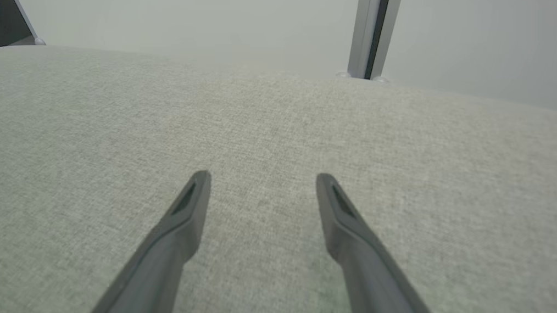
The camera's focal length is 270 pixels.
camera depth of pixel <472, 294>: 9.3 cm
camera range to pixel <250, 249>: 10.6 cm
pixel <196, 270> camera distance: 9.9 cm
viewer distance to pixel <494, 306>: 9.0 cm
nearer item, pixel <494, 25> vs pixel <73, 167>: pixel <73, 167>
